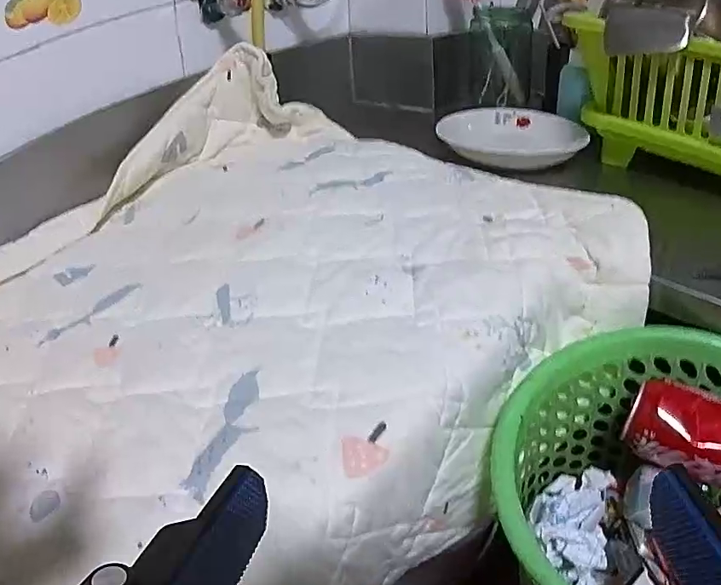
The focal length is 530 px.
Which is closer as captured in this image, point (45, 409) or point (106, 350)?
point (45, 409)

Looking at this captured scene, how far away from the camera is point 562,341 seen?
0.377 m

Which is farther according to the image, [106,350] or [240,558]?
[106,350]

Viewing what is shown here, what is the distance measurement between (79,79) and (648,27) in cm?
64.0

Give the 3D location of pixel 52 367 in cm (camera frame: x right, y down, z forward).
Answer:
(-23.6, 5.1, 34.5)

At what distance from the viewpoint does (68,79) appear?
52.4 cm

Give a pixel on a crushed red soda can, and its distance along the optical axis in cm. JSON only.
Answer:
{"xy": [700, 427], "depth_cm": 30.6}

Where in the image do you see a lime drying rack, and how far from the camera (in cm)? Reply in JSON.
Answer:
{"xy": [707, 153], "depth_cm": 45.5}

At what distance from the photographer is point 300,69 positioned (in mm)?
766

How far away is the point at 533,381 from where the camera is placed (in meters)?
0.335

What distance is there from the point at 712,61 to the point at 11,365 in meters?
0.702

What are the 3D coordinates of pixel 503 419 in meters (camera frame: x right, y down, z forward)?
(0.088, 0.079, 0.311)

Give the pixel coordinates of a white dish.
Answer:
[512,138]

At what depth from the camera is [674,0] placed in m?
0.434

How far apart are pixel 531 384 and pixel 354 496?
15.2 cm

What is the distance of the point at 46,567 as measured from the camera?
0.212 m

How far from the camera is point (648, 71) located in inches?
18.59

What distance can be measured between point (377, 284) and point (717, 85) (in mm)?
414

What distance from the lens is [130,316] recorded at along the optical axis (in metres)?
0.387

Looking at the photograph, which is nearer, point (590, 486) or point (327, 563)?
point (327, 563)
